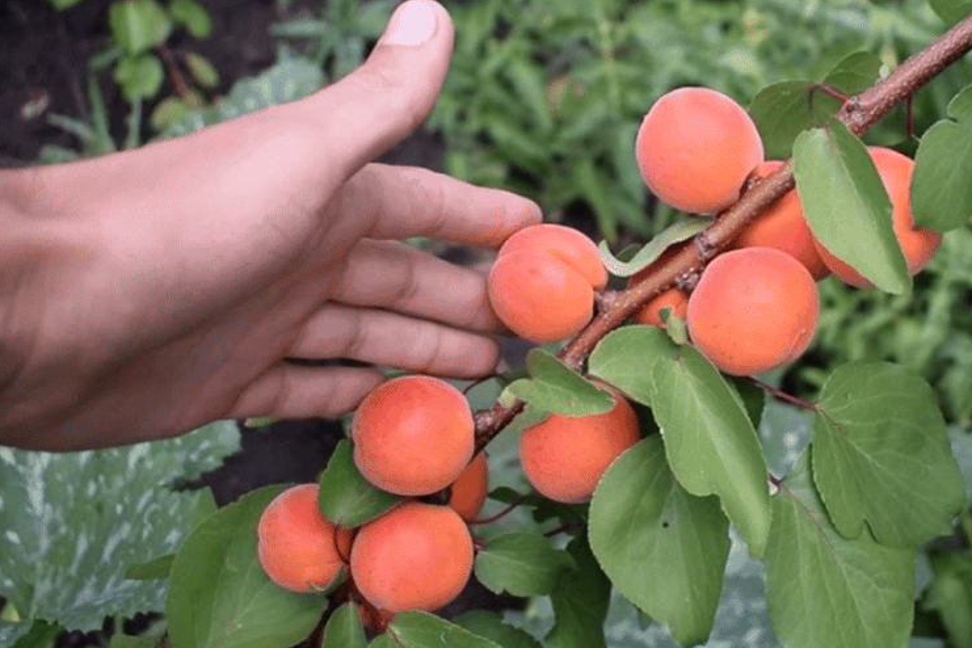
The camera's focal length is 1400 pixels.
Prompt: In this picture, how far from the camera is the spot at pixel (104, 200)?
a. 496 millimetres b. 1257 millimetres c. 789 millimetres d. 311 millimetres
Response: a. 496 millimetres

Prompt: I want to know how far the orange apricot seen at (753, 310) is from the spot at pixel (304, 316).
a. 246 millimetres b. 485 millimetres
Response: a. 246 millimetres

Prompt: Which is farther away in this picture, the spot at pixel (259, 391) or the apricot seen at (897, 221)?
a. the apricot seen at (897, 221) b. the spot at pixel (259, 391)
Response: b. the spot at pixel (259, 391)

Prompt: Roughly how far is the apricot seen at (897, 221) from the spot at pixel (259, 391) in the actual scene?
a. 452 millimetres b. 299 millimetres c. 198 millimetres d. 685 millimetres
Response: b. 299 millimetres

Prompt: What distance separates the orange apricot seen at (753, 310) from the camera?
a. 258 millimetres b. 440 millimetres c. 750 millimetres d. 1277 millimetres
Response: b. 440 millimetres

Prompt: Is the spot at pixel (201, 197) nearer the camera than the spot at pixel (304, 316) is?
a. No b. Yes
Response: b. Yes

